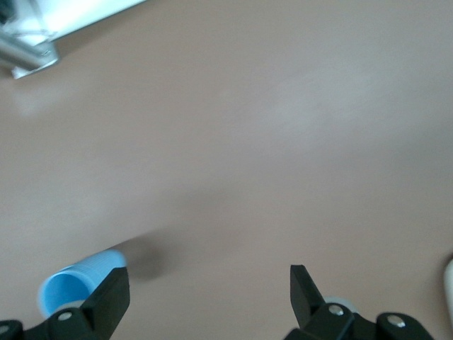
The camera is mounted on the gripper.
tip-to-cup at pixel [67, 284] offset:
0.229 m to the left / 0.138 m down / 0.232 m forward
